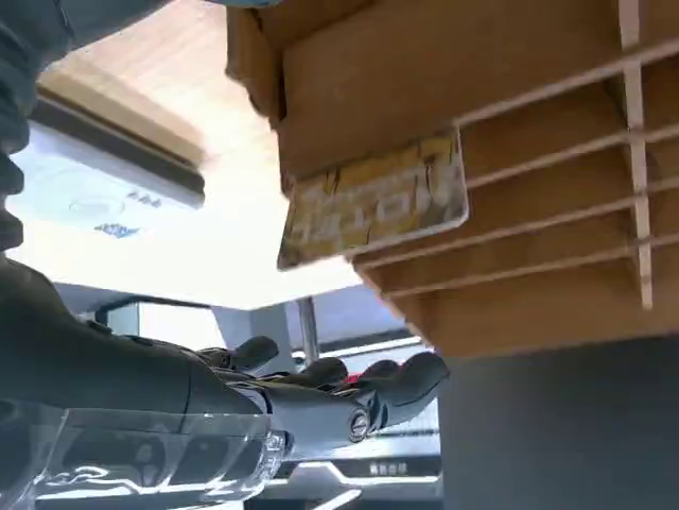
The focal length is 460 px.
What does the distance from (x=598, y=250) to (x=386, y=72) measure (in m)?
0.10

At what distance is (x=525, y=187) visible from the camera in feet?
0.57

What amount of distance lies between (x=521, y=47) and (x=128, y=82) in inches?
6.98

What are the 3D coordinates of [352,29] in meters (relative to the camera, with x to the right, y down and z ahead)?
(0.004, -0.077, 0.158)

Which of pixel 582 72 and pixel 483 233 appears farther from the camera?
pixel 483 233

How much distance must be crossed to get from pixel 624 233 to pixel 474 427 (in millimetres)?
174

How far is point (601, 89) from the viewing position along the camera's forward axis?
0.15 m

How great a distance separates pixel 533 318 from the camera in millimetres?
229

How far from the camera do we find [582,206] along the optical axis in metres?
0.16

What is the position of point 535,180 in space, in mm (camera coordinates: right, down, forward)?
(73, -28, 172)

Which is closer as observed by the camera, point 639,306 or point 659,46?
point 659,46

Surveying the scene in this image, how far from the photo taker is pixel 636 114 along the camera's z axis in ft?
0.43

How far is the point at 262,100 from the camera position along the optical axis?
15.9 centimetres

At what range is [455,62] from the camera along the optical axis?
13.7 cm

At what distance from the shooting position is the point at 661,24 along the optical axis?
115 mm

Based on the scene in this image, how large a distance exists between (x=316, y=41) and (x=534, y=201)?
0.10 meters

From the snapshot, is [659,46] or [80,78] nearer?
[659,46]
